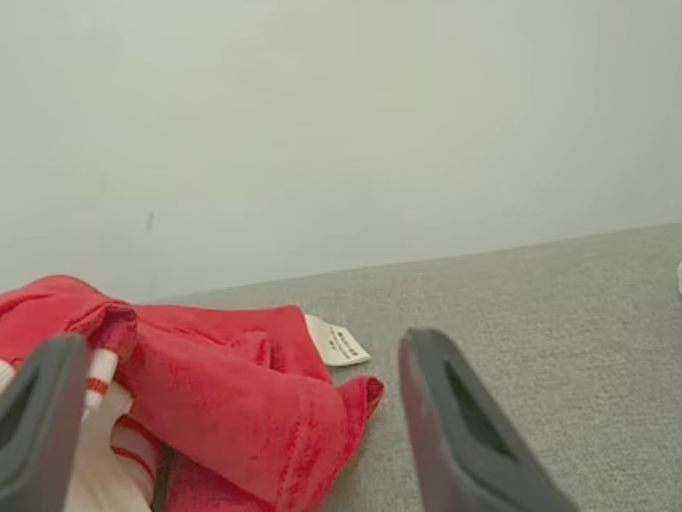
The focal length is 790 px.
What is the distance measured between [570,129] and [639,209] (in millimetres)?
91

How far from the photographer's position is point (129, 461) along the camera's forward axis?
0.851ft

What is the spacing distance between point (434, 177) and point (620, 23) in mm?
174

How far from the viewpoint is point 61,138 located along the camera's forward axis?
0.640 metres

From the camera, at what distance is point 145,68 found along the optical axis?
623 mm

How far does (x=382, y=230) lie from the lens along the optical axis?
67.2cm

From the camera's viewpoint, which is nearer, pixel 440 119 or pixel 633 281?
pixel 633 281

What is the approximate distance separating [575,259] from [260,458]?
0.937 feet

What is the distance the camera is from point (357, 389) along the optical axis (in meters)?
0.312

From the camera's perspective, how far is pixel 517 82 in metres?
0.634

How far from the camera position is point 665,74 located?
2.084ft

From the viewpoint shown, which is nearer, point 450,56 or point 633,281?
point 633,281

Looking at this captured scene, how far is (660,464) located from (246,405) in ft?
0.506

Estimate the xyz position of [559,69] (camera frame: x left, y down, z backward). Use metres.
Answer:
(-0.164, -0.140, -0.631)

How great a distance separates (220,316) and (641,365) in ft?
0.614

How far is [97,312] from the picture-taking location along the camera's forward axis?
0.225 meters

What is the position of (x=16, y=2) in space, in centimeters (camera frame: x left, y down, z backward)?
(25.0, -19.5, -60.5)

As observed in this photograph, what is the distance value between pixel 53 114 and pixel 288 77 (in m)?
0.192

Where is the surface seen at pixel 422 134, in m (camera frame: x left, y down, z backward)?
(-0.064, -0.096, -0.646)

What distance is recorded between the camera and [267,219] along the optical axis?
2.188ft
